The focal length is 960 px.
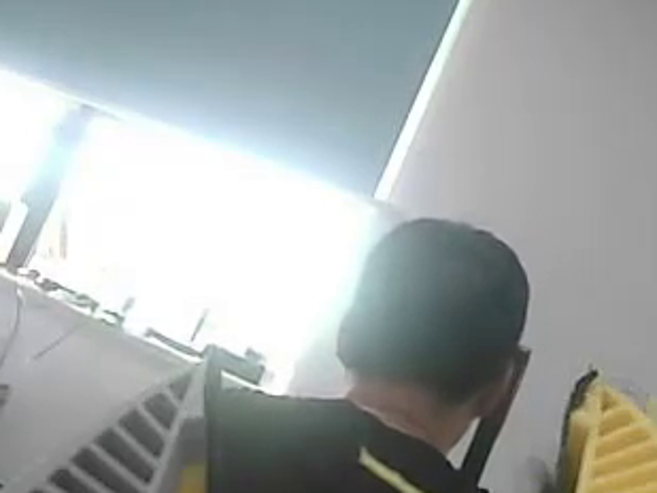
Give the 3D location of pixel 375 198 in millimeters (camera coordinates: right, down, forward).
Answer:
(86, -88, 1772)

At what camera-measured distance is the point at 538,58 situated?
176.6cm

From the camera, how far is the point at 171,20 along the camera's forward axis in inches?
76.60

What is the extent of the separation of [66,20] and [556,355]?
1189 mm

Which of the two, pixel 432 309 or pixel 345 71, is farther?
pixel 345 71

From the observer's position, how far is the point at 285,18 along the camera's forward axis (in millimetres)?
1892

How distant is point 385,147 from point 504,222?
10.31 inches

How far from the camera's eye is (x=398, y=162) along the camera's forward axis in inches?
69.97

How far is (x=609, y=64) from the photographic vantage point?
1.735 m

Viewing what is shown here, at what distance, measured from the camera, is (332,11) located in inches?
73.76

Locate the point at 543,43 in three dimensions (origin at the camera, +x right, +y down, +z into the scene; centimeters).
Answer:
(39.5, -37.4, 176.9)

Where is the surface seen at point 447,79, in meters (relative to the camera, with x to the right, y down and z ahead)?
(0.222, -0.312, 1.795)

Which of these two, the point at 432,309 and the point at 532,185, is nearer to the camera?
the point at 432,309

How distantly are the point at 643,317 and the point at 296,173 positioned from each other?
669mm

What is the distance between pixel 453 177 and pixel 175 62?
613mm

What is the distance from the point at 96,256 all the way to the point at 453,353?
4.076ft

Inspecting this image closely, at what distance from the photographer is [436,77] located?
5.890 ft

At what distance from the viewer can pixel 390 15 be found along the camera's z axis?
1846 millimetres

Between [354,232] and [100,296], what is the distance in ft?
1.854

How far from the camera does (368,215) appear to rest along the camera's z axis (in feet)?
5.844
